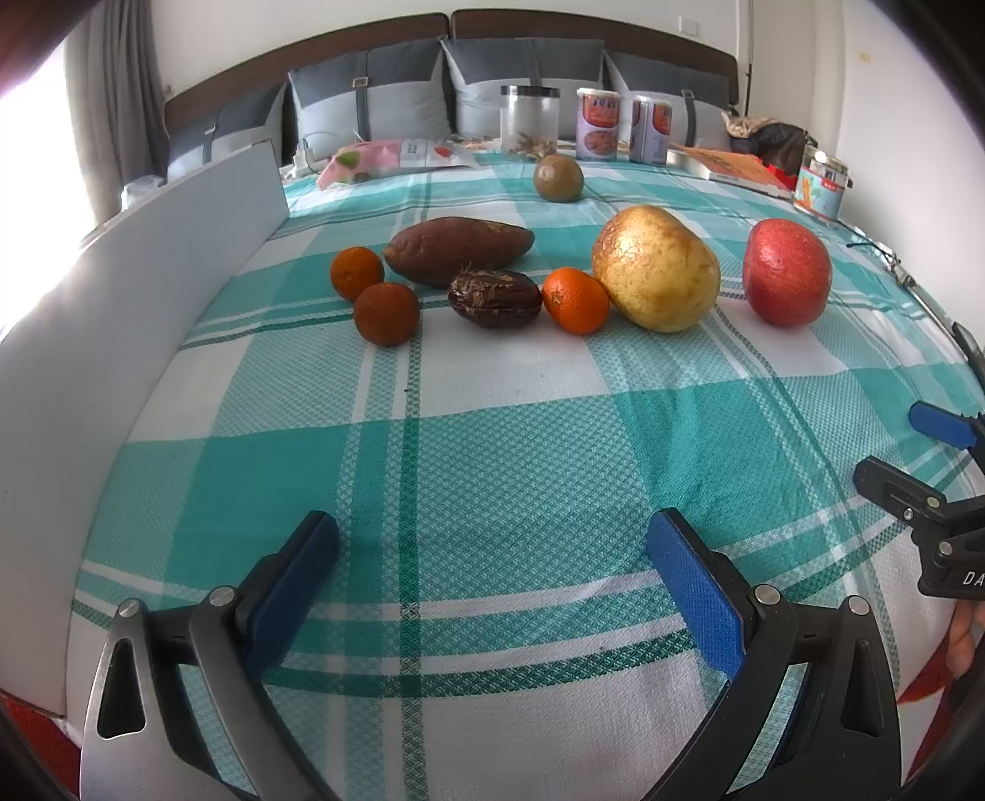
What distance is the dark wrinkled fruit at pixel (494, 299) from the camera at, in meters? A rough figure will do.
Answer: 0.17
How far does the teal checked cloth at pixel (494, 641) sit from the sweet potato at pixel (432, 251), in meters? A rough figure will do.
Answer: 0.18
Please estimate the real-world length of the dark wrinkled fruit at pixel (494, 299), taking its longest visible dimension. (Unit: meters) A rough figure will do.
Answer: 0.04
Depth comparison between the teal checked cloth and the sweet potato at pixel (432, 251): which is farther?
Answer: sweet potato
